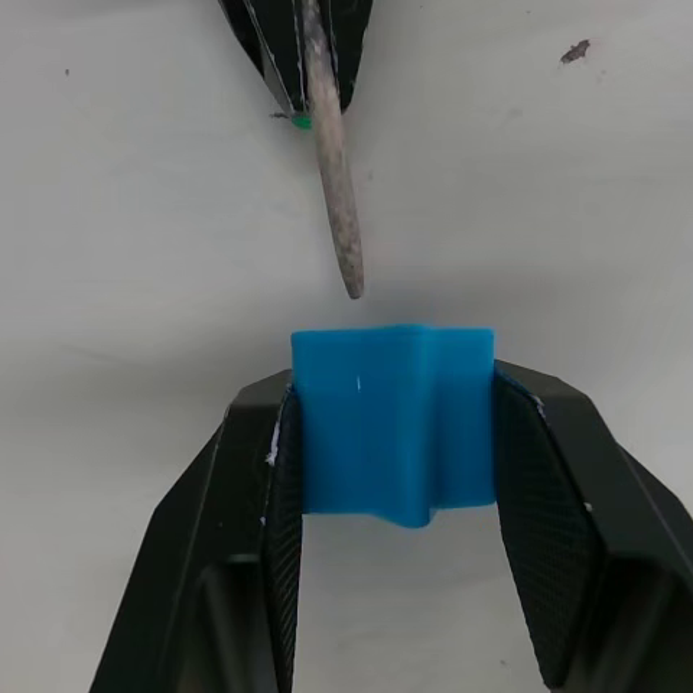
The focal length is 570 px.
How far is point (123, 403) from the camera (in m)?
0.104
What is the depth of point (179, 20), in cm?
11.2
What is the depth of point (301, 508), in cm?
8.5
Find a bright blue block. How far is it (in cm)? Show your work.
Location: (393, 397)
Opposite edges: (392, 328), (394, 521)
Size in pixels = √((394 - 392)² + (521 - 328)²) = 193 px
Physical size ≈ 2.9 cm
Depth = focal length × physical size / size in pixels = 570 × 2.9 / 193 = 8.6 cm
